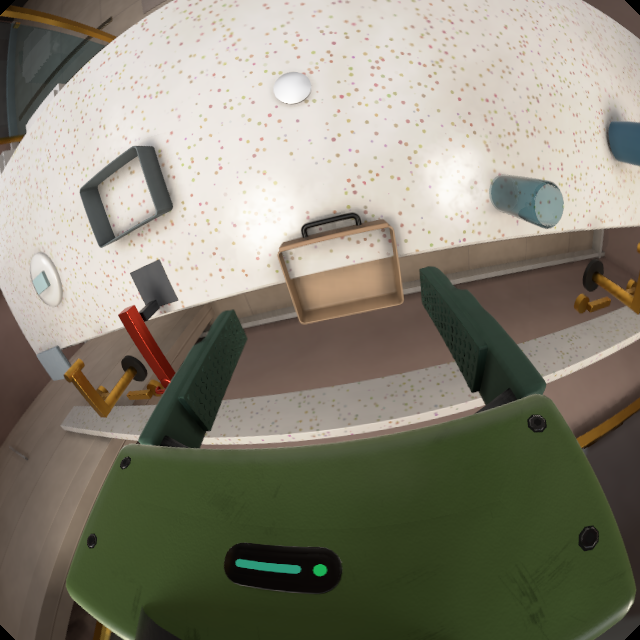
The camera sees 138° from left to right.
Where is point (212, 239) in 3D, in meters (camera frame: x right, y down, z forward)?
(-0.199, -0.149, 0.450)

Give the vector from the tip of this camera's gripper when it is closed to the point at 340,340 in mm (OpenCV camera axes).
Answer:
(92, 103, 1090)

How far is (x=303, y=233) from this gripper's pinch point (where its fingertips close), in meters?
0.303

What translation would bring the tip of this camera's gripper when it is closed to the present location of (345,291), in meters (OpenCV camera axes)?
(0.046, -0.048, 0.374)

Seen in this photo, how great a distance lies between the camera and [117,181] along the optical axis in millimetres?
378

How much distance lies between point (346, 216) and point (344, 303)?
0.185m

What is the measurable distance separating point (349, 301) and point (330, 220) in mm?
179

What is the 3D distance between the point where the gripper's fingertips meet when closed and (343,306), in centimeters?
37.8

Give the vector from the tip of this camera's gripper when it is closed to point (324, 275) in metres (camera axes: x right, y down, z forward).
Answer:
(0.005, -0.077, 0.358)

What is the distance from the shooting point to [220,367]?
0.122 meters

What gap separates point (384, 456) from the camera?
41 millimetres

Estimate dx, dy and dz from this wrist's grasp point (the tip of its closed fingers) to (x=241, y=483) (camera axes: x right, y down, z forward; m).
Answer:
(-0.019, 0.039, -0.104)

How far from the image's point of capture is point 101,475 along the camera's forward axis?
1.859 ft

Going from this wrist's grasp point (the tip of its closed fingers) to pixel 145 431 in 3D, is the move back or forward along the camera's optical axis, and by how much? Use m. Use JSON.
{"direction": "back", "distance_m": 0.070}

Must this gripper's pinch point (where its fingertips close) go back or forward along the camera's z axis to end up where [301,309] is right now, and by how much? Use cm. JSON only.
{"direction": "forward", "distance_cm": 38.3}

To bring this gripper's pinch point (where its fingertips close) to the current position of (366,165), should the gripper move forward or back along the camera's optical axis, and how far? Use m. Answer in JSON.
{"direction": "forward", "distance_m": 0.232}

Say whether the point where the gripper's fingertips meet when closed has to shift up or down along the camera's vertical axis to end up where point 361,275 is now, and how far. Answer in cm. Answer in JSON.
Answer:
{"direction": "up", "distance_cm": 7.7}

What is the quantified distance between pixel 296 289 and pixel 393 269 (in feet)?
0.629

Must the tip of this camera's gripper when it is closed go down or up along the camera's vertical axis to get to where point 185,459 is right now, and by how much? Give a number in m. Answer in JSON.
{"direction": "down", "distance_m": 0.039}

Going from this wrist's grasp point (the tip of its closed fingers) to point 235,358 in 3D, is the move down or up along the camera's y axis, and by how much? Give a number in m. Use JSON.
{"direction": "down", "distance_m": 0.029}
